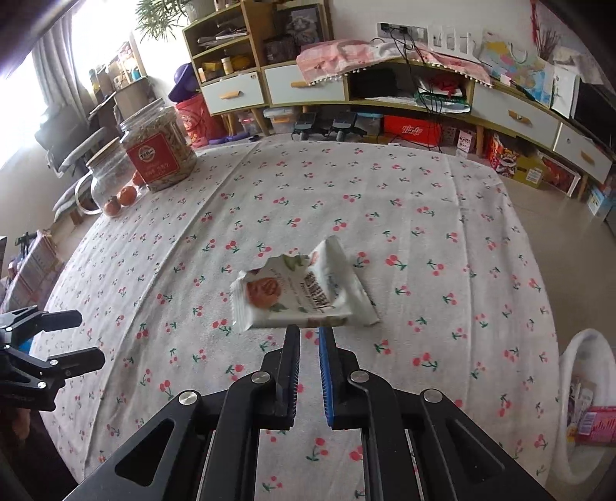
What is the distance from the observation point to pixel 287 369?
79 millimetres

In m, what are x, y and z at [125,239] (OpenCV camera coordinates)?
(-0.278, -0.049, 0.278)

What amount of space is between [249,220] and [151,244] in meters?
0.138

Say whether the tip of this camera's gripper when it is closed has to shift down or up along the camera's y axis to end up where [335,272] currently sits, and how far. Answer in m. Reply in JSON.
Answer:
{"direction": "up", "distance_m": 0.036}

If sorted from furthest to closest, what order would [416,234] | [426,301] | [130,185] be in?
[130,185] > [416,234] > [426,301]

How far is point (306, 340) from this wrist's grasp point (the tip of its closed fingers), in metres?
0.039

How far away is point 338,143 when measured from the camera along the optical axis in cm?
32.3

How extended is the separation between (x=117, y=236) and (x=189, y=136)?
4.392 ft

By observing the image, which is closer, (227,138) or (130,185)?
(130,185)

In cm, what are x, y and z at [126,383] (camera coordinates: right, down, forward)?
(-17.2, 10.5, 15.4)

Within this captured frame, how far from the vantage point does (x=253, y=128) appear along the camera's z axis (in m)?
1.148

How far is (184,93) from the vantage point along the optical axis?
95.4cm

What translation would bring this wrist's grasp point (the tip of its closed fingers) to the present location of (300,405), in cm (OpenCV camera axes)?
(-0.7, 5.2, 1.0)

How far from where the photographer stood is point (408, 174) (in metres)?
0.259

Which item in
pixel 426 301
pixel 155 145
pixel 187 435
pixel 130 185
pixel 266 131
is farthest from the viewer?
pixel 266 131

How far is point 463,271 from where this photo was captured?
0.175m

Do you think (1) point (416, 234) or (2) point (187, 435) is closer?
(2) point (187, 435)

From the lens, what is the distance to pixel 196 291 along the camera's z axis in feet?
0.678

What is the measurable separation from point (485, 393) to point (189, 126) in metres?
1.668

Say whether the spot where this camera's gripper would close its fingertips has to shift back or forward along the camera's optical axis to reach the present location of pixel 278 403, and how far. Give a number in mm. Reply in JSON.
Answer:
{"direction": "back", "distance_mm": 64}

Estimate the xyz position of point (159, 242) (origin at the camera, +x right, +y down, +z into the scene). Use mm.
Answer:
(-187, -36, 253)

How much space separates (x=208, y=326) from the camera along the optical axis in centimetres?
18.4

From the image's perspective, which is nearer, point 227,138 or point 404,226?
point 404,226

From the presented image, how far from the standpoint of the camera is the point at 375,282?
18.5cm

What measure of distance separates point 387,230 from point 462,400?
0.161 m

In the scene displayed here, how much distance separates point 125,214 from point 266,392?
429 mm

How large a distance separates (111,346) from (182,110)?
145.8 cm
